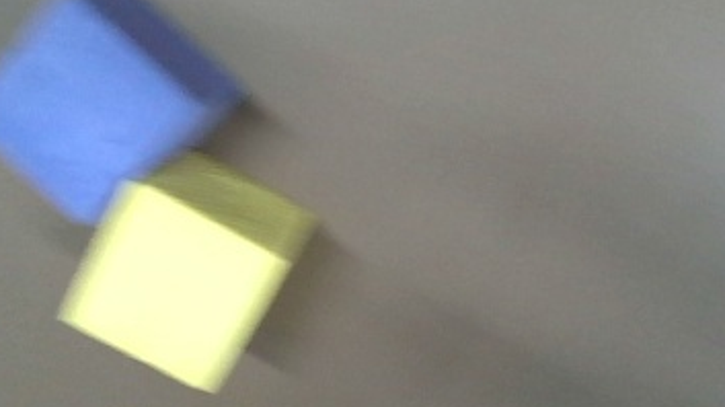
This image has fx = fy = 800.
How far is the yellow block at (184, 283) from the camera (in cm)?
31.3
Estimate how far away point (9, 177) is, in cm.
34.3
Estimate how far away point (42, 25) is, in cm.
27.3
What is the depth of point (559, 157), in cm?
33.6
